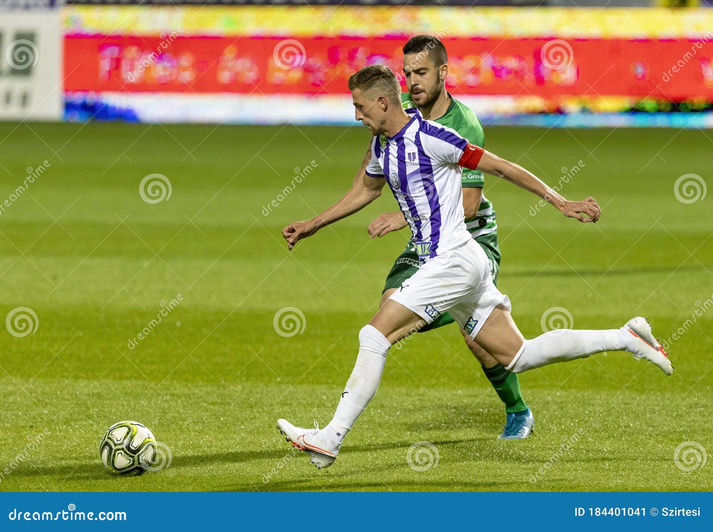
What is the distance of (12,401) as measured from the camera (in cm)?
1315

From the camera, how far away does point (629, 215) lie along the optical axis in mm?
31250

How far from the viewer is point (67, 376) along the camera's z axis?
1454 centimetres

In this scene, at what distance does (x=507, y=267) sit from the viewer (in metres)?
23.9

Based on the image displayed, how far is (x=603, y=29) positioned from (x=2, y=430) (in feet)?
145

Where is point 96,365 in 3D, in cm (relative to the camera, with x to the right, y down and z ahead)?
(-183, 70, 1519)

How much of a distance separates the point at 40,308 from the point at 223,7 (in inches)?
1532

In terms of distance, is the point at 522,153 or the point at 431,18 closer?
the point at 522,153

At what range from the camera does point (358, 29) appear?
186 feet

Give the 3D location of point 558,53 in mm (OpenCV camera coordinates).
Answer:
(5215, -5485, 55719)

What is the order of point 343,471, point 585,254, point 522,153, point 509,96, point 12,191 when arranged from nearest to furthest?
point 343,471 → point 585,254 → point 12,191 → point 522,153 → point 509,96

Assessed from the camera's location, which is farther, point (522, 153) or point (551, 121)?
point (551, 121)

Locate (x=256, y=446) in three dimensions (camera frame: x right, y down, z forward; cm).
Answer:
(-53, 95, 1138)

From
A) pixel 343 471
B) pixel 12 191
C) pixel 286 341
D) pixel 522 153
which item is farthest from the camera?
pixel 522 153

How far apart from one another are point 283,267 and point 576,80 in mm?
32324

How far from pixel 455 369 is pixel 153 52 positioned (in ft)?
138

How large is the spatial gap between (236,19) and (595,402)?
146ft

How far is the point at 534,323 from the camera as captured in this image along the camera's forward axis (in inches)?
716

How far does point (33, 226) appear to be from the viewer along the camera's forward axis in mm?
28531

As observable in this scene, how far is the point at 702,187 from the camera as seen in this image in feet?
118

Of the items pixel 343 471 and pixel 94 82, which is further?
pixel 94 82

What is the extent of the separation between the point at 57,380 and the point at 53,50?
4170 cm

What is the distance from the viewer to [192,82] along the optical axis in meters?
56.2
